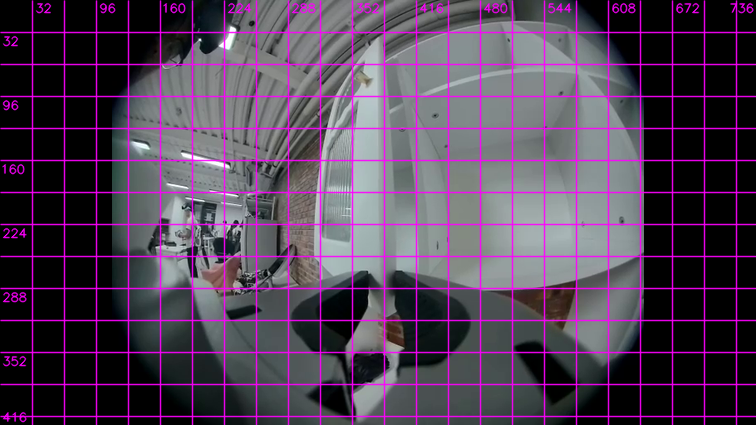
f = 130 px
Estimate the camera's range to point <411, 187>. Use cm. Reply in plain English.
Maybe 44.1 cm.
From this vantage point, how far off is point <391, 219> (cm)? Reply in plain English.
Maybe 11.5 cm.
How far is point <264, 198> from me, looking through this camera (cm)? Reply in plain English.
Maybe 206.0 cm.
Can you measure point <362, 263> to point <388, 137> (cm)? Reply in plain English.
13.7 cm
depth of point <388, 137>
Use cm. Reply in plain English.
Somewhere near 12.5 cm.
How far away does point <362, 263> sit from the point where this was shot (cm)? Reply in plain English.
Estimated at 12.2 cm.
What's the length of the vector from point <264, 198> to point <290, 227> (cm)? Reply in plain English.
Straight line: 141.5 cm.
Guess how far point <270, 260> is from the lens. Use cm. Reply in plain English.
I'd say 159.5 cm.
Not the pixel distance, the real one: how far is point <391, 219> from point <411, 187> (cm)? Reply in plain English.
Roughly 35.5 cm.
